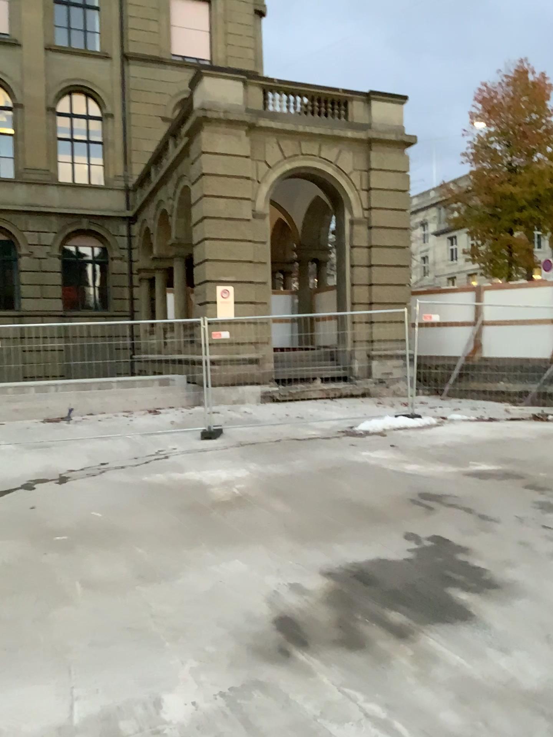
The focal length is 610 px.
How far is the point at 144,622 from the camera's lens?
338cm

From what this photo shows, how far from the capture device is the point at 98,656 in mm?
3020

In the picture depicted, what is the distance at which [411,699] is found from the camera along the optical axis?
2.56 meters

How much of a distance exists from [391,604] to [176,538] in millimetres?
1948

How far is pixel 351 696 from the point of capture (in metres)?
2.60

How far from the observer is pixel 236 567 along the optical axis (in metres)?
4.13

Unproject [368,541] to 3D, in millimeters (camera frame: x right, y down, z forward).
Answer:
(692, 1341, 4539)

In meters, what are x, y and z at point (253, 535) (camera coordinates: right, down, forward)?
(-0.17, 1.37, 4.77)

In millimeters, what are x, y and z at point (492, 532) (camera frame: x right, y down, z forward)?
(1628, 1291, 4590)

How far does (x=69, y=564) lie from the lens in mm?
4305

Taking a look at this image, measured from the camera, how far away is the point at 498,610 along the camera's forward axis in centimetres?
333

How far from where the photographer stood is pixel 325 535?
4707mm

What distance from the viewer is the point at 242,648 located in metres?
3.04

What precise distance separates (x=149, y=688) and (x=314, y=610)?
1.05 metres
